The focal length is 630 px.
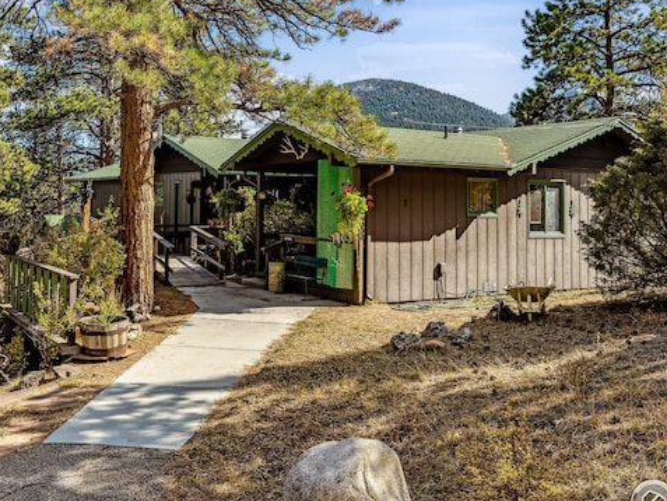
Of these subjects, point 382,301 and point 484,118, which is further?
point 484,118

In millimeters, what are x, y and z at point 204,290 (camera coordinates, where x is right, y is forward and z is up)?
(-2465, 12225, -761)

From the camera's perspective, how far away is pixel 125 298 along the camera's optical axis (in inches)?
363

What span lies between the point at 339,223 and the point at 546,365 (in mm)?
4720

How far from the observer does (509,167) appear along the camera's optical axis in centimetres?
1103

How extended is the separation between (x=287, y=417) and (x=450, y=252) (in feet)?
22.0

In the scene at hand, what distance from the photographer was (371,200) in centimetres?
1025

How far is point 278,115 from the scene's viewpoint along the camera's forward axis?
9.23 meters

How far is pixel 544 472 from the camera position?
3.66 m

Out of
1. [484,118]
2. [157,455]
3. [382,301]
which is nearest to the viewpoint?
[157,455]

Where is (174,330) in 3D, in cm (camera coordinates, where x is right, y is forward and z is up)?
(-213, 856, -108)

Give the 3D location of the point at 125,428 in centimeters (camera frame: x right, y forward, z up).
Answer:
(-168, 519, -144)

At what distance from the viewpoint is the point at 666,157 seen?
776cm

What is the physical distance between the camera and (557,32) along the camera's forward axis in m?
23.1

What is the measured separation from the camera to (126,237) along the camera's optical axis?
29.9ft

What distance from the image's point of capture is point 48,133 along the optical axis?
945 inches

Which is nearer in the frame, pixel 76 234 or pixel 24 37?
pixel 76 234

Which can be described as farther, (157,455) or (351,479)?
(157,455)

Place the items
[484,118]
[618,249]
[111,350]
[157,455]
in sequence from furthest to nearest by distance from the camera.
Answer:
1. [484,118]
2. [618,249]
3. [111,350]
4. [157,455]

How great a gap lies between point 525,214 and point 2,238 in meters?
11.5

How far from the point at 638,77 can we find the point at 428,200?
1605 centimetres

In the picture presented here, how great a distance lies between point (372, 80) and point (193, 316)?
18298 millimetres

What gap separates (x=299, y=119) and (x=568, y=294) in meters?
6.50
